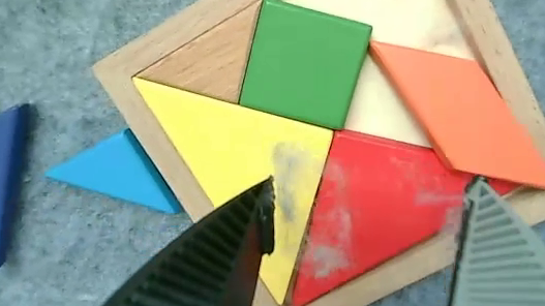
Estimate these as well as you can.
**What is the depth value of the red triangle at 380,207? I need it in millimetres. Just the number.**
158

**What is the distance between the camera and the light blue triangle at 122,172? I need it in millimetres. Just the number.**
161

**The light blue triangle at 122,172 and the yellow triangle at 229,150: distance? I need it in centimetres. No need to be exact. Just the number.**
4

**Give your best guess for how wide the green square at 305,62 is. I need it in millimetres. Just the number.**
35

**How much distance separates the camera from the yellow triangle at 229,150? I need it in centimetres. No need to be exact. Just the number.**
16

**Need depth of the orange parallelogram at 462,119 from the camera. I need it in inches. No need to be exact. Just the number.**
6

